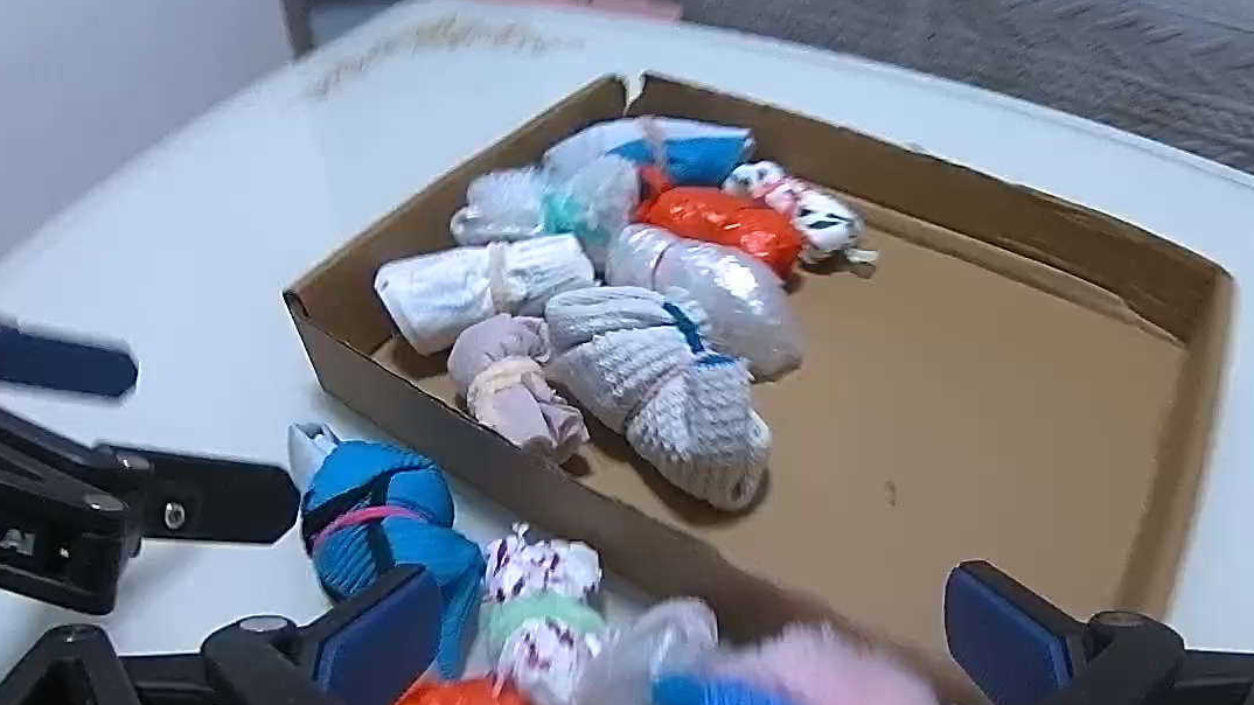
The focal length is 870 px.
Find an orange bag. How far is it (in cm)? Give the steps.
Pixel: (717, 221)
Edge pixels: (647, 192), (799, 252)
Size in pixels = sqrt((799 - 647)^2 + (252 - 192)^2) = 163 px
Actual size ≈ 6.9 cm
Distance = focal length * actual size / size in pixels = 870 * 6.9 / 163 = 36.8 cm
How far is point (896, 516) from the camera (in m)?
0.277
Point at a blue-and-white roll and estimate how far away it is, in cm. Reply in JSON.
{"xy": [378, 512], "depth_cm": 23.4}
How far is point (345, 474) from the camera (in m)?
0.245
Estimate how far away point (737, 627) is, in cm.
23.0
